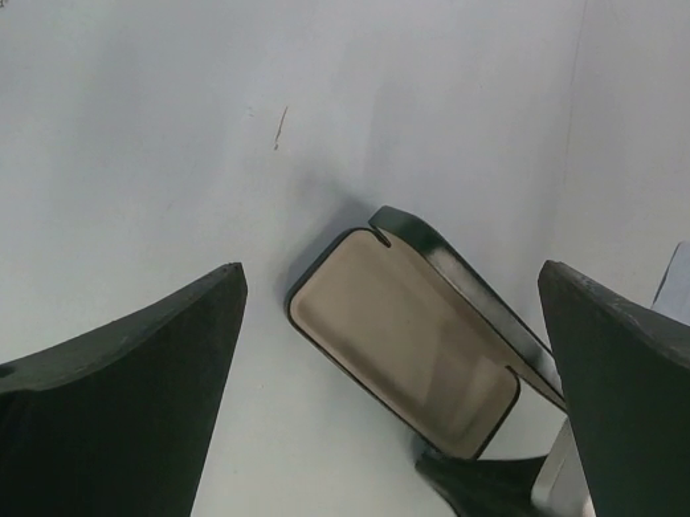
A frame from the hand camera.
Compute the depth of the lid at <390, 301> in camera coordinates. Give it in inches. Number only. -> 12.4
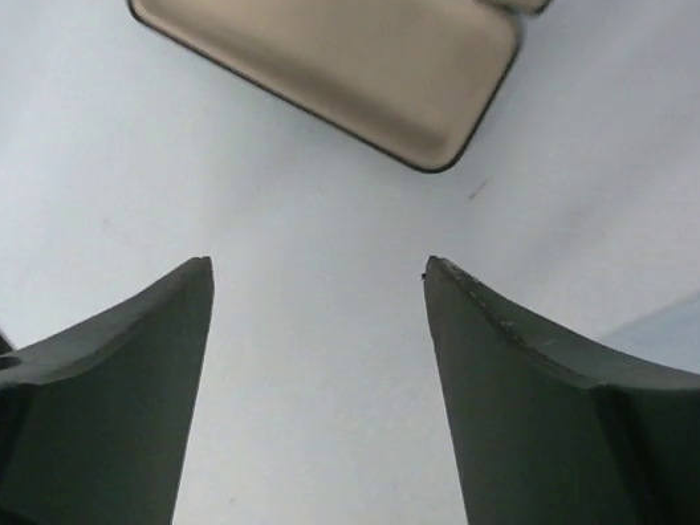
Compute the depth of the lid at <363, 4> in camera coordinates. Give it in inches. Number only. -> 8.6
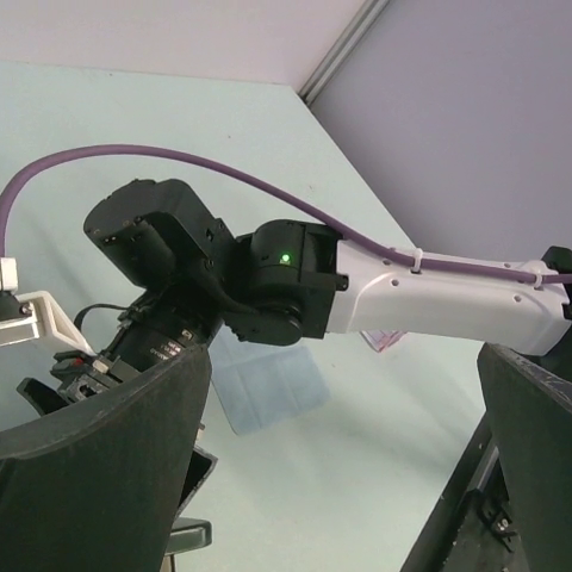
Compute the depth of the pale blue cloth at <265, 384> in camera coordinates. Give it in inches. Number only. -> 19.7
